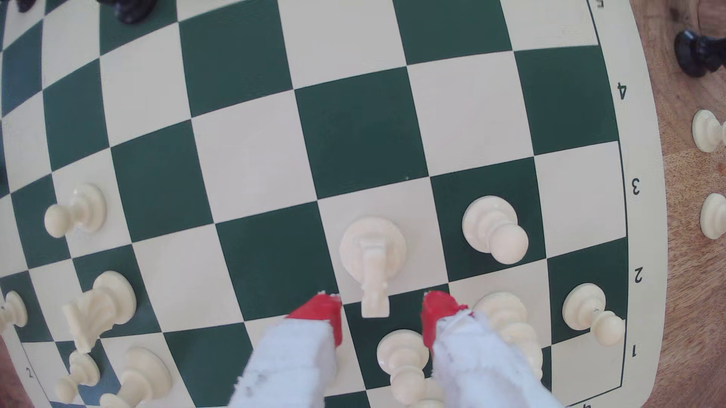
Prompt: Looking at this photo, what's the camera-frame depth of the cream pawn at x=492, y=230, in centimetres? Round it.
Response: Roughly 13 cm.

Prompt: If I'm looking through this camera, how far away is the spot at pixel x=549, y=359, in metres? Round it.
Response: Its depth is about 0.17 m.

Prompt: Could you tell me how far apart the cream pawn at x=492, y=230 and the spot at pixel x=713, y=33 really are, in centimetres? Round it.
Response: The distance is about 15 cm.

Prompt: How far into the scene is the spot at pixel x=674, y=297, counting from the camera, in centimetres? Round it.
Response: About 16 cm.

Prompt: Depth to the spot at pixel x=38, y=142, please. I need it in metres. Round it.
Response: About 0.14 m from the camera.

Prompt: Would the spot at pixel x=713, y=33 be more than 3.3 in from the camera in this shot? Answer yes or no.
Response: yes

